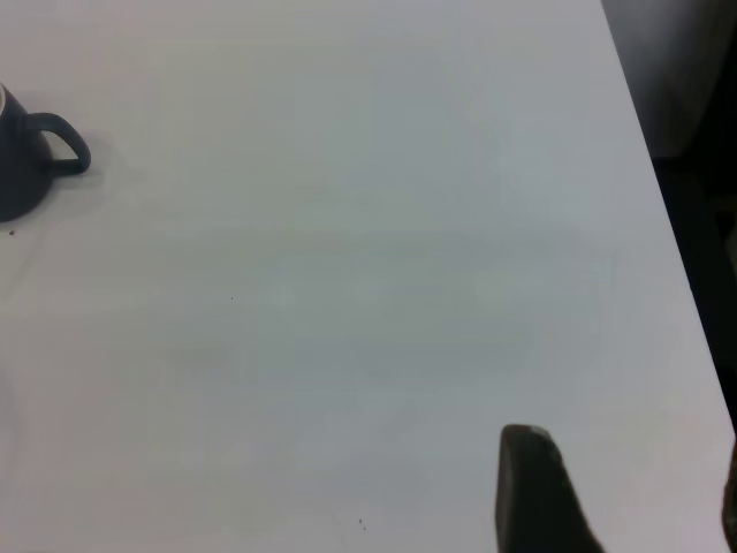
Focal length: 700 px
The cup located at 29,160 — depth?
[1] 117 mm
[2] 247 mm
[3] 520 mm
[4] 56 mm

3

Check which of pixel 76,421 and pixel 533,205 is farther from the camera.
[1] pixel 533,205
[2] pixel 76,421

1

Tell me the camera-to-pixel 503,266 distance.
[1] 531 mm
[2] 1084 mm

1

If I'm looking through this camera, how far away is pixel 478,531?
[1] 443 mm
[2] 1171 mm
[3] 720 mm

1

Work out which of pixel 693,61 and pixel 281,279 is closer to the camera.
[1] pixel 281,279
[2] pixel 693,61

1

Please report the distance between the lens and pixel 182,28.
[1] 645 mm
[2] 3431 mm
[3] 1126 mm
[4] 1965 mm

1

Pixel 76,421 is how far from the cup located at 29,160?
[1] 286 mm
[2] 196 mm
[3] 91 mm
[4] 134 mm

2

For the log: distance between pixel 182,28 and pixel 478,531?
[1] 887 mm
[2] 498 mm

2

